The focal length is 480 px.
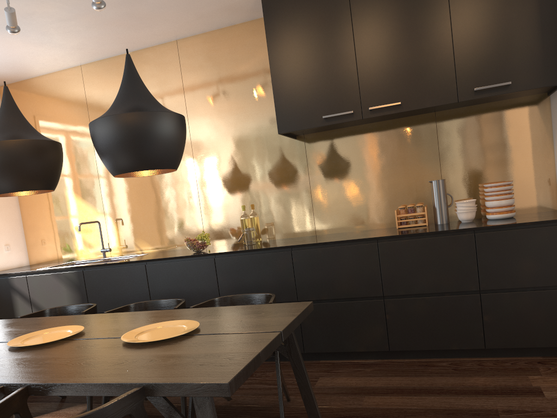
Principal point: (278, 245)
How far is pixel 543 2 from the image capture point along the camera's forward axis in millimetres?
3059

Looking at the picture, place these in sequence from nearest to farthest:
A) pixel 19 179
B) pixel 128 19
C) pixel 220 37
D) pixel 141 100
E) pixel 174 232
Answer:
pixel 141 100 < pixel 19 179 < pixel 128 19 < pixel 220 37 < pixel 174 232

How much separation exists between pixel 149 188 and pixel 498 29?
3.19 metres

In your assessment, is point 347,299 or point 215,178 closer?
point 347,299

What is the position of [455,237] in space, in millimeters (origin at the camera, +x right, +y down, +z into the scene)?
(1169, -54, 3176)

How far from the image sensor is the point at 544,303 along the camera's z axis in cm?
306

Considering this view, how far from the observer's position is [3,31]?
372 centimetres

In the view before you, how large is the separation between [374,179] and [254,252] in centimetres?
119

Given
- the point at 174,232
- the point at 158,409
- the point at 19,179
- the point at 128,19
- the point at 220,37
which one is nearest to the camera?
the point at 158,409

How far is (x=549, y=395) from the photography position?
8.47ft

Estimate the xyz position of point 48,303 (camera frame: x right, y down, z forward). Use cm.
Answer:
(-206, 52, 430)

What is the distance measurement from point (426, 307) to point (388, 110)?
1.41 m

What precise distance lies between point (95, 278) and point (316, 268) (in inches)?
76.4

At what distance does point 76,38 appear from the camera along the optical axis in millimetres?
4050

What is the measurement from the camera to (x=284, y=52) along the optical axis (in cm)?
360

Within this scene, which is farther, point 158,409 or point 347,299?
point 347,299

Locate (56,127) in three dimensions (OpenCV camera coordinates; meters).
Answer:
(-2.25, -1.19, 4.89)

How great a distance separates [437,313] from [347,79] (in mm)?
1775

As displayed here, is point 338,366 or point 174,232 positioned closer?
point 338,366

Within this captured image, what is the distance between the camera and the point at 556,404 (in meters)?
2.48

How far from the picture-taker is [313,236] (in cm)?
410

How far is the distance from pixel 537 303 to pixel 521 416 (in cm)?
93

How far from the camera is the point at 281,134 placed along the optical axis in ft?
12.2
